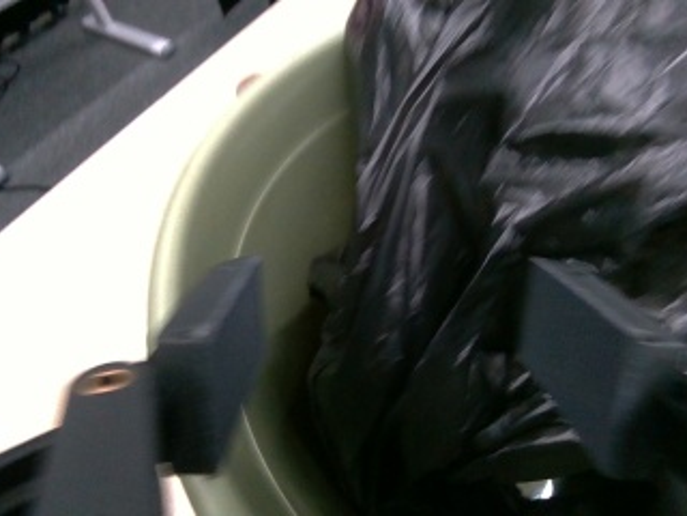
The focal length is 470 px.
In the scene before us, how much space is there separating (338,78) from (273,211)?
0.181 ft

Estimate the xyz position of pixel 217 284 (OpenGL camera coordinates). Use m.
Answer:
(-0.023, -0.005, -0.087)

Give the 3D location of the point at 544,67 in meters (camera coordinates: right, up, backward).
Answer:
(0.061, 0.057, -0.138)

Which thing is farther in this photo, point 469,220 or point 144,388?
point 469,220

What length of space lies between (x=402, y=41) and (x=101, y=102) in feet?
5.576

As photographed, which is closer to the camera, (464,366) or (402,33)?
(464,366)

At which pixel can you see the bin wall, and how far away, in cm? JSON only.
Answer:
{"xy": [252, 194], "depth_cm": 16.3}

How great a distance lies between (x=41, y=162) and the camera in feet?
4.678

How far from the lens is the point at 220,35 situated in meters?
1.699

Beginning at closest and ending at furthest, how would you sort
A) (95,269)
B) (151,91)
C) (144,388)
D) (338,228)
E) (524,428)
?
(144,388), (524,428), (338,228), (95,269), (151,91)

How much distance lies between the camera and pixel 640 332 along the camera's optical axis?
0.067 m

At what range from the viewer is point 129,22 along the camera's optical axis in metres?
1.838

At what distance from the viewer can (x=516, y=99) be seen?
14.0cm

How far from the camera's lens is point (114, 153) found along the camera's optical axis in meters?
0.443

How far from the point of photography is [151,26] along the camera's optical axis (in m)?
1.797

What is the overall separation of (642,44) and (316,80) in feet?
0.343

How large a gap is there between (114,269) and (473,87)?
320 millimetres

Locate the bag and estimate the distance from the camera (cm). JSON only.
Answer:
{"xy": [563, 138], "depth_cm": 12.6}

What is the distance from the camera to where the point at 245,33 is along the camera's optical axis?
533mm
